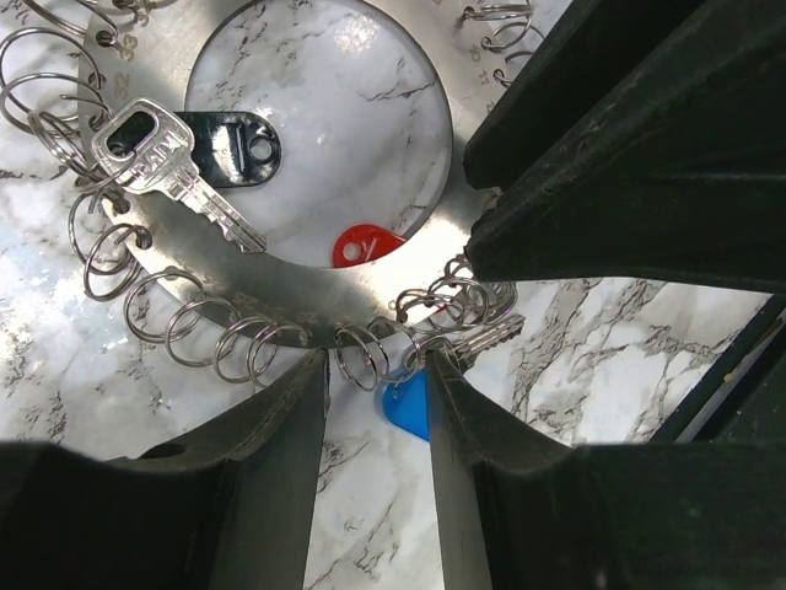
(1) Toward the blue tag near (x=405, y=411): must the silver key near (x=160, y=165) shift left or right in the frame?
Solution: right
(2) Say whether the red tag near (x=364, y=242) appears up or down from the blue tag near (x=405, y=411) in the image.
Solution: up
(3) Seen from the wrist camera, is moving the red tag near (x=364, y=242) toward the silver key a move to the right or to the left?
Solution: left
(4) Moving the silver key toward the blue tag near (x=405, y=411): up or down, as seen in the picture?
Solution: down
